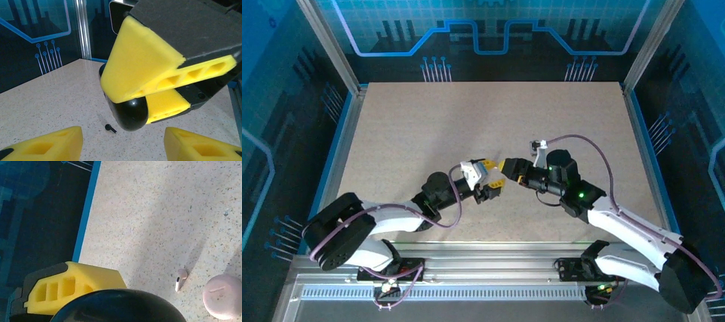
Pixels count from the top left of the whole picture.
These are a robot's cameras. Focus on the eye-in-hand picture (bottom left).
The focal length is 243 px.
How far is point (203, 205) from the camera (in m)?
0.34
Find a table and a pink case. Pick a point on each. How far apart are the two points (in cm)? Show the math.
Table: at (213, 171), depth: about 33.9 cm
Pink case: at (224, 296), depth: about 25.9 cm
Offset in the image plane: about 16.1 cm
Depth offset = 33.9 - 25.9 = 8.0 cm
Total distance = sqrt(offset in the image plane^2 + depth offset^2) = sqrt(16.1^2 + 8.0^2) = 18.0 cm
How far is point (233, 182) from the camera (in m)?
0.30
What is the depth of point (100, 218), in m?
0.64
